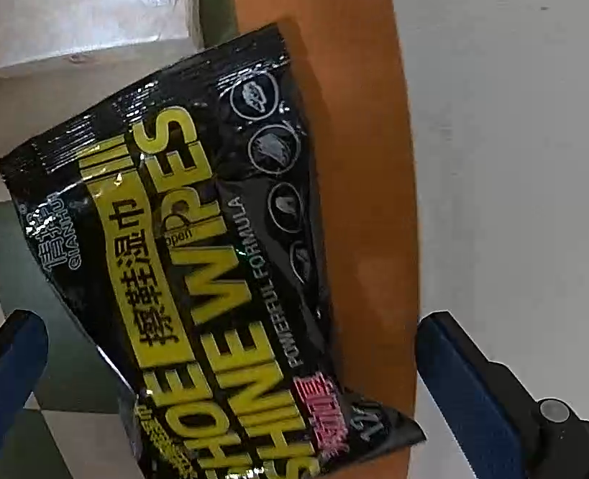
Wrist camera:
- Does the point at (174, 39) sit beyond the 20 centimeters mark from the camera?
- No.
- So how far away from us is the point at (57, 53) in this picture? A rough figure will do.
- About 9 centimeters.
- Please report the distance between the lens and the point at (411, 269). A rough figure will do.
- About 12 centimeters.
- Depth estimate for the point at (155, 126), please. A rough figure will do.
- About 10 centimeters.
